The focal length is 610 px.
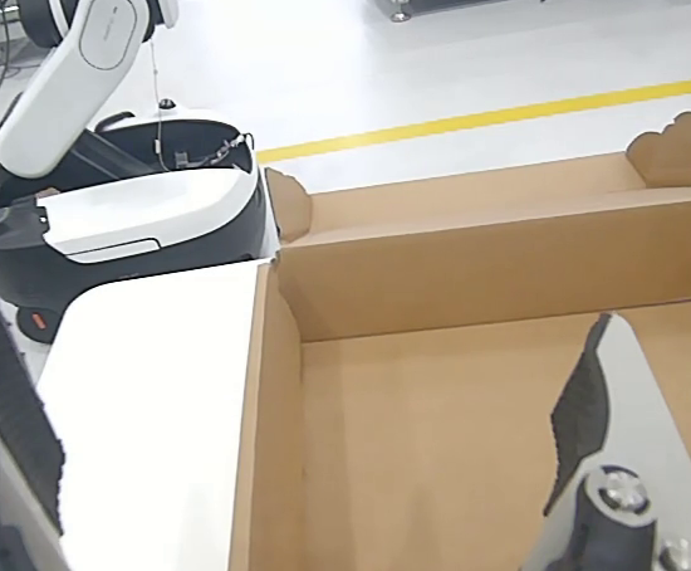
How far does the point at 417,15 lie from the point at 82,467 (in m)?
2.90

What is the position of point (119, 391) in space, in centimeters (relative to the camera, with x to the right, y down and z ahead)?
(-14.3, 6.8, 37.0)

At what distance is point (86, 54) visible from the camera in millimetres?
1165

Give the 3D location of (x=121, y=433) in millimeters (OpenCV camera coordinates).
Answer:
(-134, 88, 346)

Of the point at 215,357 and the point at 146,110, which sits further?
the point at 146,110

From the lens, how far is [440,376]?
35.3 centimetres

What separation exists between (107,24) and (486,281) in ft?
3.56

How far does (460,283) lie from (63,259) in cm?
111.4

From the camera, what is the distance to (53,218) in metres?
1.27

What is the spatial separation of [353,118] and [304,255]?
6.281 feet

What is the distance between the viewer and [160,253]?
4.247 ft

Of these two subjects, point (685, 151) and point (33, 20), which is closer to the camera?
point (685, 151)

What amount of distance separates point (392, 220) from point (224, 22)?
9.734 feet

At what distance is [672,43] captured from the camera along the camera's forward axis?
235.7cm

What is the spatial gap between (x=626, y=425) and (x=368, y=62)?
2.61 meters

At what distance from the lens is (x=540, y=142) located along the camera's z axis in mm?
1949

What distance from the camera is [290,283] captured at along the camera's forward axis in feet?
1.21

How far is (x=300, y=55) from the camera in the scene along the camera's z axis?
2660 mm

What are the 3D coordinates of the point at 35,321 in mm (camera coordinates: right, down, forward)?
(-735, 85, 1356)

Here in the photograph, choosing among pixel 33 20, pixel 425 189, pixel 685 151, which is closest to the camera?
pixel 685 151

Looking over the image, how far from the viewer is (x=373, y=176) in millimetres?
1910

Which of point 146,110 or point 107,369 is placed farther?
point 146,110

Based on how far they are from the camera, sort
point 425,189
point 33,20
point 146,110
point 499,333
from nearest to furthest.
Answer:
point 499,333 < point 425,189 < point 33,20 < point 146,110
